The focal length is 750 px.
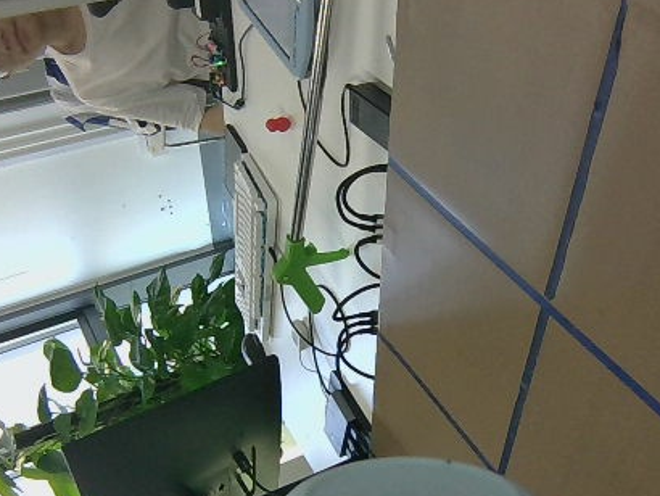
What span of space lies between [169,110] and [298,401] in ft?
2.315

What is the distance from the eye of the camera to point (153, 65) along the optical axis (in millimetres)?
1610

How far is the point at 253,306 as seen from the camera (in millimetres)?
1529

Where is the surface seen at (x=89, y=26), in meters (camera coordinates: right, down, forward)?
(-0.473, -0.434, 1.535)

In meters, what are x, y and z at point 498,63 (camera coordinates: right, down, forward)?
(0.124, -0.135, 0.555)

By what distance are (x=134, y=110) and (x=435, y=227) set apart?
1136 mm

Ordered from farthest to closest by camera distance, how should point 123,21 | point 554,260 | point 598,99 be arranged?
point 123,21, point 554,260, point 598,99

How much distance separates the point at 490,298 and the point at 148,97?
3.954 ft

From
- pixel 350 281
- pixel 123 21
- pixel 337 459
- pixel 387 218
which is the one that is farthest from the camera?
pixel 123 21

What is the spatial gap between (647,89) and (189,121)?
141.1 centimetres

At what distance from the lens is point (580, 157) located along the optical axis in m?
0.505

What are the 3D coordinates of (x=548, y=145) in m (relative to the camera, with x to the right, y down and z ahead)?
(0.155, -0.072, 0.530)

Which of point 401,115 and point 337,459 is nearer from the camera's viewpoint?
point 401,115

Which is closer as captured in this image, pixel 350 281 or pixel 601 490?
pixel 601 490

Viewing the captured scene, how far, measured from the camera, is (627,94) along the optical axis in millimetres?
454

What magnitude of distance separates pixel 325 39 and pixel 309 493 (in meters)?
0.733

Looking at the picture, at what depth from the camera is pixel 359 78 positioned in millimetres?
894

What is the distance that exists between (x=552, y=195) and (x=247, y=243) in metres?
0.938

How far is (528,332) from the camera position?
2.026 ft

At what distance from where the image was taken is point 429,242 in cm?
72.3

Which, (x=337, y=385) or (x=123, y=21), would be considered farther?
(x=123, y=21)

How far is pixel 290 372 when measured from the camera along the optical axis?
1529 mm

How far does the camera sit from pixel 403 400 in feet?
2.927
